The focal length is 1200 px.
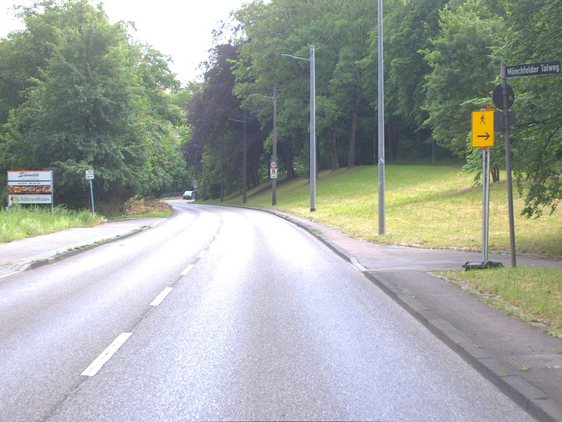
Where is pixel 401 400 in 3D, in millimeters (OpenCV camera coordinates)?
(897, 1394, 8940)

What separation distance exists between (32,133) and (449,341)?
226 feet

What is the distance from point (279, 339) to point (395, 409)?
4.21 m

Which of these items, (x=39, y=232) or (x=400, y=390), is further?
(x=39, y=232)

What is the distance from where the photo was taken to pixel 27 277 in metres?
22.8

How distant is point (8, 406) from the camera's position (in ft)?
28.7

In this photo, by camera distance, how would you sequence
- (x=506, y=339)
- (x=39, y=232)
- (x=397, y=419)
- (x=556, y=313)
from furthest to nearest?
(x=39, y=232) → (x=556, y=313) → (x=506, y=339) → (x=397, y=419)

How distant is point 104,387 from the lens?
9473mm

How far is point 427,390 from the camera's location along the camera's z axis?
367 inches

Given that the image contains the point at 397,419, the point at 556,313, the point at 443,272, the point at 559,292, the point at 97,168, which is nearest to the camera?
the point at 397,419

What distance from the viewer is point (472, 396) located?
9.04 meters

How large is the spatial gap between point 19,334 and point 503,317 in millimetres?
5435

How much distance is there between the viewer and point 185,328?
13622mm

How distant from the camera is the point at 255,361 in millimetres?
11094

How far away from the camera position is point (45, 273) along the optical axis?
78.9ft

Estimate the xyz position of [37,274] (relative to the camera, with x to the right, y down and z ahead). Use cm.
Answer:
(-477, 123, 2356)

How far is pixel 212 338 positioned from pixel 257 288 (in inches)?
257

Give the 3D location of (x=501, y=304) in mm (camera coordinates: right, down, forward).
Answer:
(2696, 1135, 14727)

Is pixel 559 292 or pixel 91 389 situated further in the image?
pixel 559 292

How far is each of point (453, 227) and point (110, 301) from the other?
2032 centimetres

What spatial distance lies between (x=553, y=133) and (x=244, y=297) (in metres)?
10.8

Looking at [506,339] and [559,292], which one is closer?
[506,339]

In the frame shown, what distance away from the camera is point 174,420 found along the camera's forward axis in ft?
26.9
